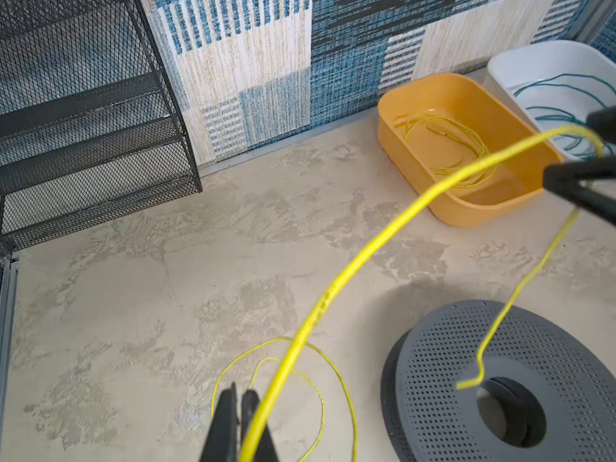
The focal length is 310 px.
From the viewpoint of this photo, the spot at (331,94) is 24 in away.
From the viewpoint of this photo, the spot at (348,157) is 23 in away.
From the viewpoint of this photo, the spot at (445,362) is 14 in away.
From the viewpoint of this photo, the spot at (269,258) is 19 in away.
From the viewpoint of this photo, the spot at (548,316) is 18 in away.
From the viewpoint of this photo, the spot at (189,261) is 18 in away.
